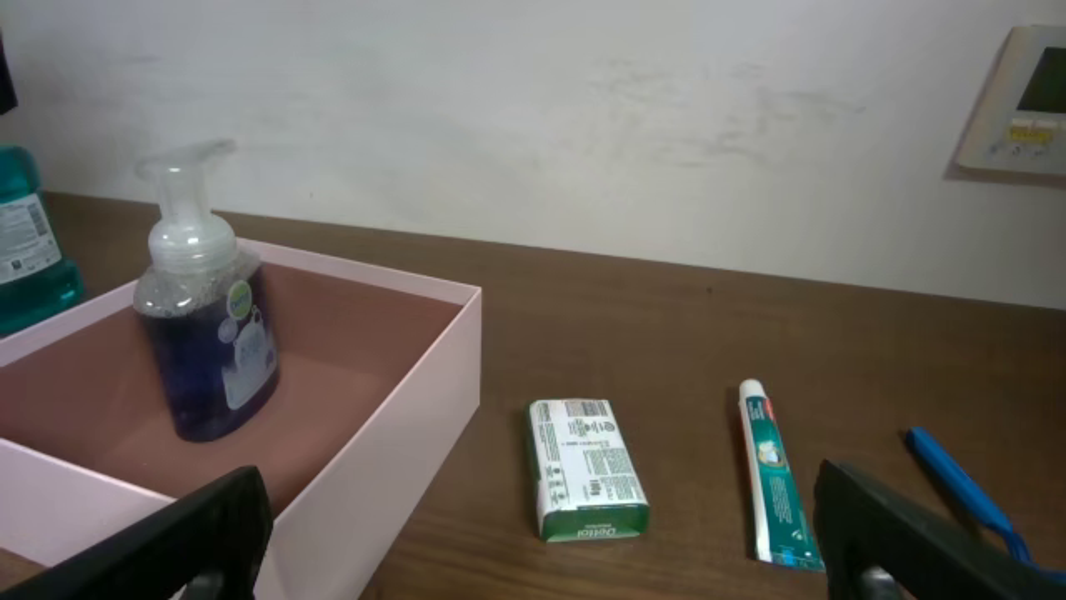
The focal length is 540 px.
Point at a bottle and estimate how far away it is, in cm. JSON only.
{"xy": [197, 294], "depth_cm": 29.5}
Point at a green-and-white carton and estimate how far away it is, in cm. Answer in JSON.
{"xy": [590, 494], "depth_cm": 28.1}
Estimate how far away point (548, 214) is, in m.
0.620
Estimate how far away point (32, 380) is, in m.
0.274
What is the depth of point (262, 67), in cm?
58.8
